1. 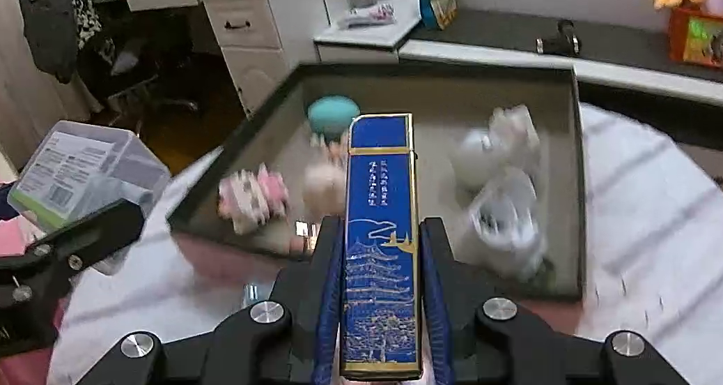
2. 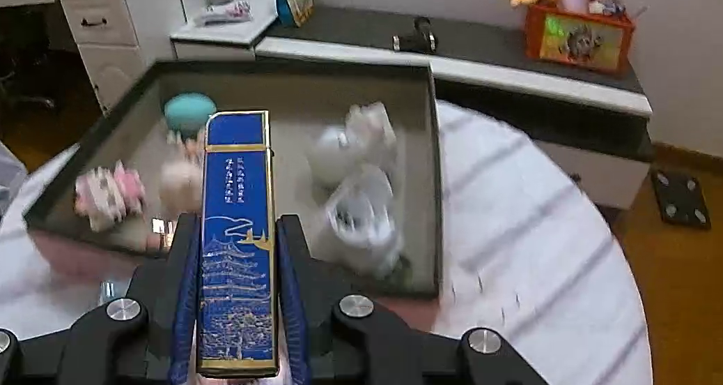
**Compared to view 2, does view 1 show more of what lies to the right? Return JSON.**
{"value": "no"}

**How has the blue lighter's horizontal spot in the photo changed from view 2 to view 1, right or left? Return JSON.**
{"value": "right"}

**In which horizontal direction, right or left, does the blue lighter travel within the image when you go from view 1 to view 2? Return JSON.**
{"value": "left"}

